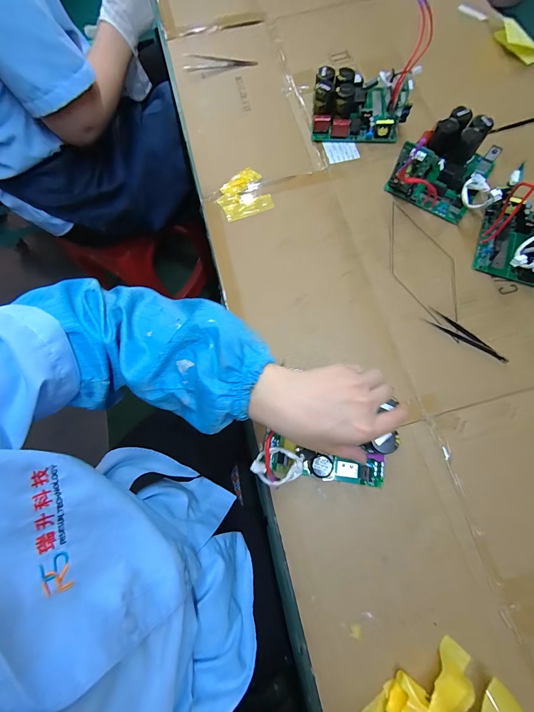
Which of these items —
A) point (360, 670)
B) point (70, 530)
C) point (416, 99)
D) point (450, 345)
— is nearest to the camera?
point (70, 530)

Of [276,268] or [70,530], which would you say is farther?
[276,268]

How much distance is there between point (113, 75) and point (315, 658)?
936 mm

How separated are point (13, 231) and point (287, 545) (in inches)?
60.38

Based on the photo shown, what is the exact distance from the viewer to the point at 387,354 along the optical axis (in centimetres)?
39.2

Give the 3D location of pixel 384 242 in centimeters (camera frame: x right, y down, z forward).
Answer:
(17.0, -16.4, 44.2)

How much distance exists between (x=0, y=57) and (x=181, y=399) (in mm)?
545

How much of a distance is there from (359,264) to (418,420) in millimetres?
223

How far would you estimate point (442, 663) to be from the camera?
28.9cm

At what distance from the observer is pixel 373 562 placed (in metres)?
0.317

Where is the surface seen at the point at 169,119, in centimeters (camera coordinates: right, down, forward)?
(-20.6, -50.3, 64.8)

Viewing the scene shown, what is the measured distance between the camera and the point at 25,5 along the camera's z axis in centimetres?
37.9

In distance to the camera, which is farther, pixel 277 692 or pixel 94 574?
pixel 277 692

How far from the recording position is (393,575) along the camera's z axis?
0.316 m

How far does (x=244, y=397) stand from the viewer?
0.248 m

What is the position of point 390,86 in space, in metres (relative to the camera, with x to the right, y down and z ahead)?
(0.206, -0.452, 0.512)

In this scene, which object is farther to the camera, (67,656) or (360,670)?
(360,670)

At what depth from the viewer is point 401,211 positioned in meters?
0.459

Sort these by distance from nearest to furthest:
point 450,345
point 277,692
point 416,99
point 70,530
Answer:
point 70,530 < point 450,345 < point 416,99 < point 277,692

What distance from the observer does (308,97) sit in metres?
0.546

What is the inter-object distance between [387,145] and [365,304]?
0.300 meters

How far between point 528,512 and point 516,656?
132 millimetres

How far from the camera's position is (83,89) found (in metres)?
0.466
